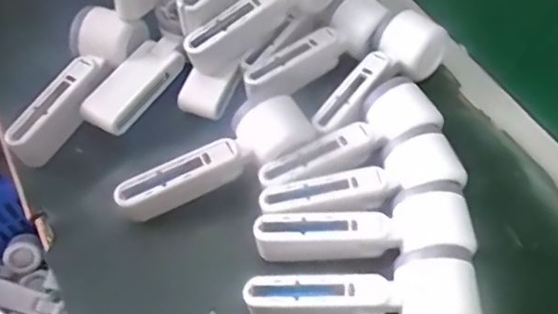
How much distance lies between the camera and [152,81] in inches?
19.14

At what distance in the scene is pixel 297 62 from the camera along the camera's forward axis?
0.493 metres

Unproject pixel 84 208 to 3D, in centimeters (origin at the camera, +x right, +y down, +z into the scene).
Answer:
(-16.0, 4.3, 45.7)

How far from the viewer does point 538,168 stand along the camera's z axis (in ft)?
1.542

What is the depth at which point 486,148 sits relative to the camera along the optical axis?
19.35 inches

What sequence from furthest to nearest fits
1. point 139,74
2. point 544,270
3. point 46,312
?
point 46,312 → point 139,74 → point 544,270

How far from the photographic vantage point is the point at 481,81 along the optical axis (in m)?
0.534

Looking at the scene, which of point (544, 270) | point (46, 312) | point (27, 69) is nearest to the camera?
point (544, 270)

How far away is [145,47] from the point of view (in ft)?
1.662

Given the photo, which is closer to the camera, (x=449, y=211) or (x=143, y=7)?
(x=449, y=211)

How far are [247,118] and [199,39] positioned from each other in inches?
3.23

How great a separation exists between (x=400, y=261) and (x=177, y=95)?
0.840ft

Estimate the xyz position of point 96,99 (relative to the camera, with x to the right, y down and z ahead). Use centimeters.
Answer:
(-15.6, -5.0, 47.6)

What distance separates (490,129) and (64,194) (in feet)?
1.274

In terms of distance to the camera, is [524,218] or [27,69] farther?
[27,69]

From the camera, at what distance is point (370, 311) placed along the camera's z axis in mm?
386

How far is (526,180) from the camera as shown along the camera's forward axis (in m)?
0.467

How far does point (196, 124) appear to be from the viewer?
0.512m

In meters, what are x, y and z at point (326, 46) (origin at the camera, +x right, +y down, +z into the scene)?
(0.045, -0.104, 0.501)

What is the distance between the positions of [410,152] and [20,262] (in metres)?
0.710

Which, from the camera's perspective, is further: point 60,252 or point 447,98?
point 447,98

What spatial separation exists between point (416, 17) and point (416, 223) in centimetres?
20.4

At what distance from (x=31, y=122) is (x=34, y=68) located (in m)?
0.280
